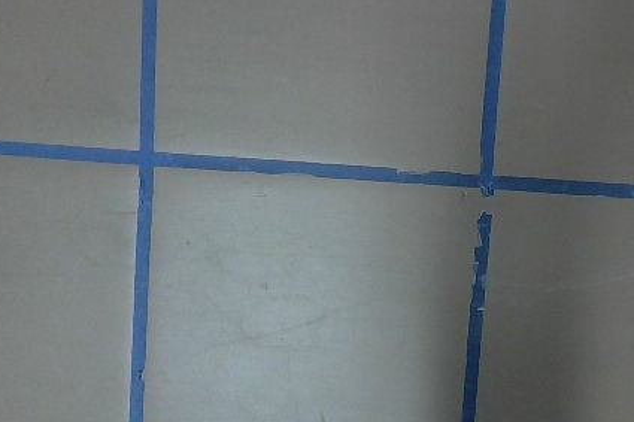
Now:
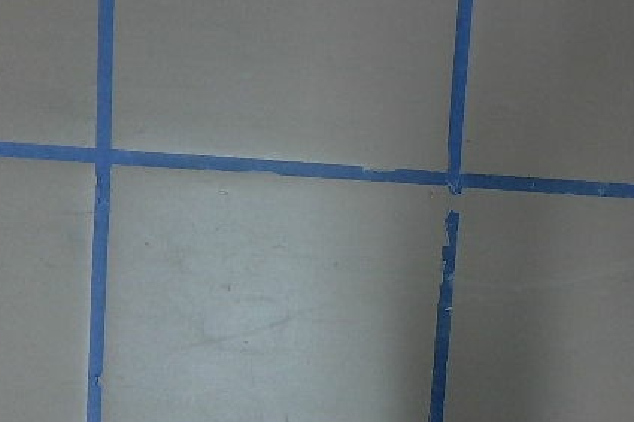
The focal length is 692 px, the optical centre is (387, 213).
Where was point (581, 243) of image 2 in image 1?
[613, 245]
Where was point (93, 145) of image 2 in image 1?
[136, 148]
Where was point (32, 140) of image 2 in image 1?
[78, 143]
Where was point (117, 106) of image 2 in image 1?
[159, 110]
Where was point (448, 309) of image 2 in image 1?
[480, 309]
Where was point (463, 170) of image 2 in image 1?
[496, 172]
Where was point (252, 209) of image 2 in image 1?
[289, 210]
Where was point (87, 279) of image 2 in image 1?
[130, 277]
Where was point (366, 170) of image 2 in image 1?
[400, 172]
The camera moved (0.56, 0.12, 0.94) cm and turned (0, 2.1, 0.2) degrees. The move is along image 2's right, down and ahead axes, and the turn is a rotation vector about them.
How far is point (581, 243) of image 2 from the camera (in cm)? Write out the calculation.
In image 1: (613, 245)
Lens distortion: small
Corrected for the turn = (613, 245) rotated by (0, -2.1, -0.2) degrees = (585, 244)
Disparity in x = 585 - 581 = 4 px, too small to triangulate
Depth by eye ~ 48.4 cm
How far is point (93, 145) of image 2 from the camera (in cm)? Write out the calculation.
In image 1: (136, 148)
Lens distortion: small
Corrected for the turn = (136, 148) rotated by (0, -2.1, -0.2) degrees = (107, 148)
Disparity in x = 107 - 93 = 14 px
Pixels from centre = 107 - 387 = -280 px
Depth = (focal length * move right - pixels from centre * move ahead) / disparity = (692 * 0.56 - (-280) * 0.94) / 14 = (387.52 - (-263.2)) / 14 = 650.72 / 14 = 46.5 cm
